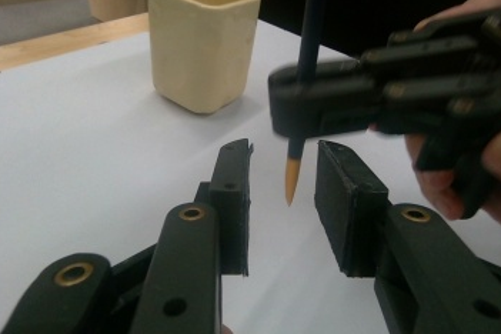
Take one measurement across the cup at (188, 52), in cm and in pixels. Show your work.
True size ≈ 9.6 cm
Endpoints: (152, 52), (250, 52)
Size in the image = 250 − 152 = 98 px
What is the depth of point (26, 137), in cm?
26.4
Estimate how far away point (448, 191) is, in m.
0.176
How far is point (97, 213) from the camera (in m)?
0.223
